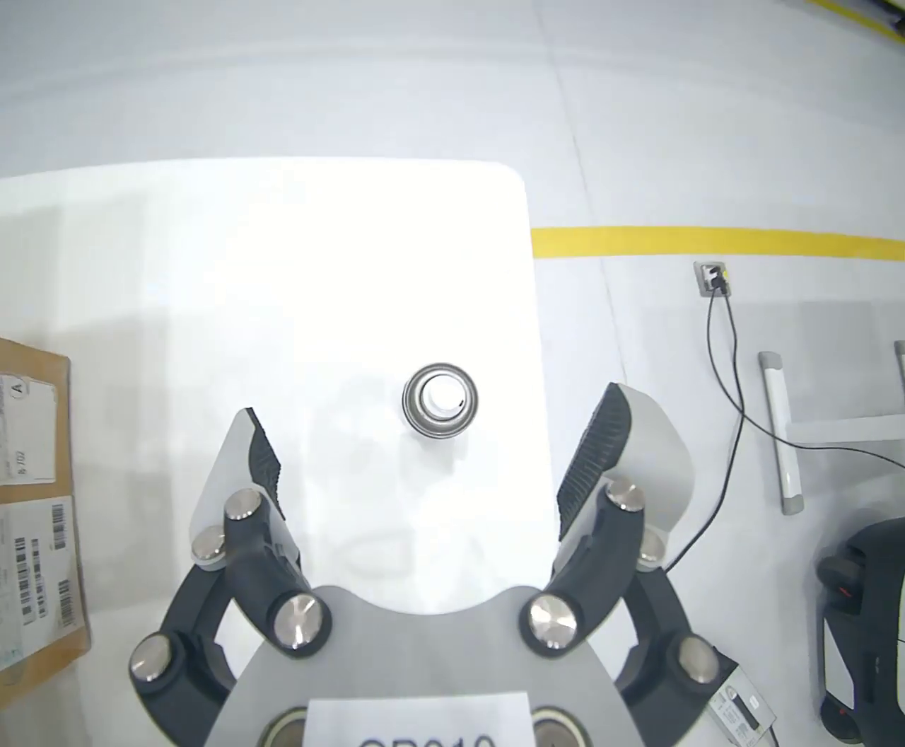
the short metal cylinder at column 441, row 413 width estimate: 4.2 cm
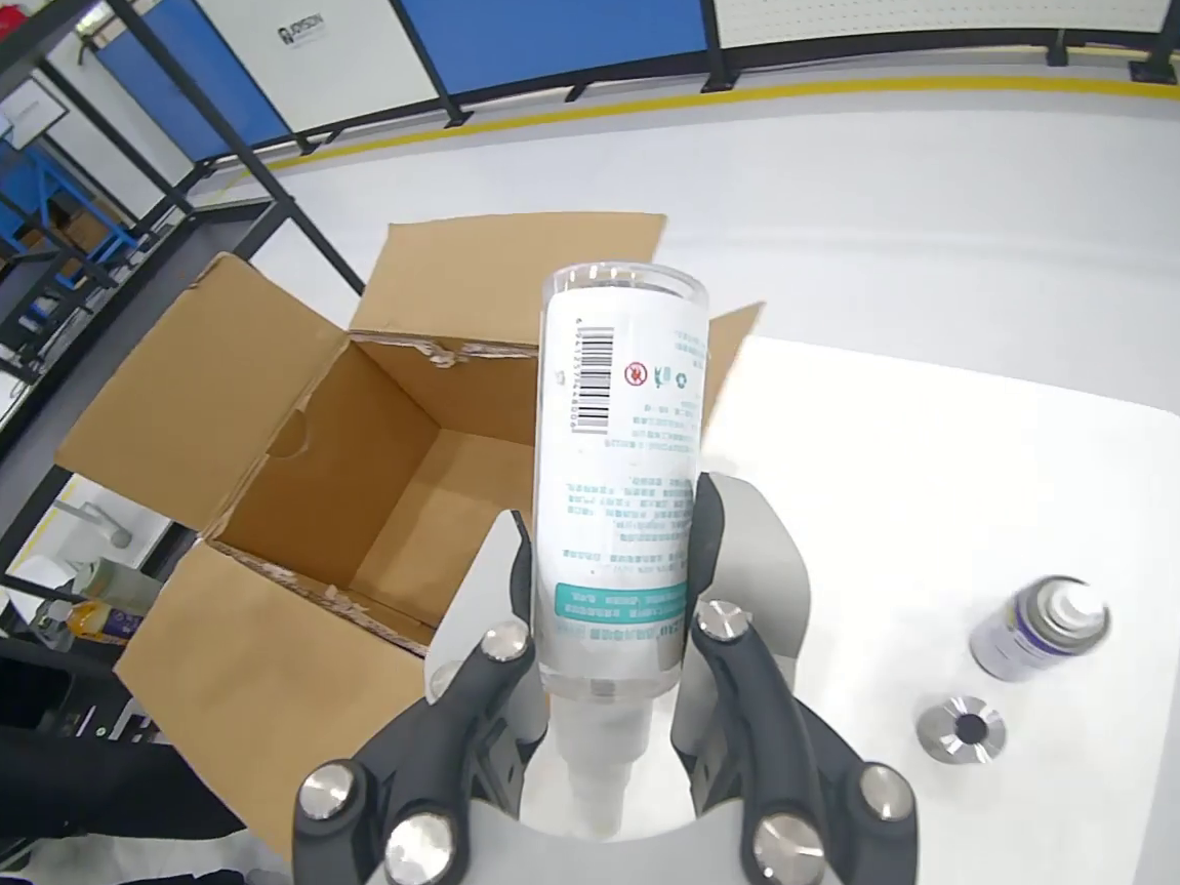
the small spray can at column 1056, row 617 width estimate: 4.1 cm
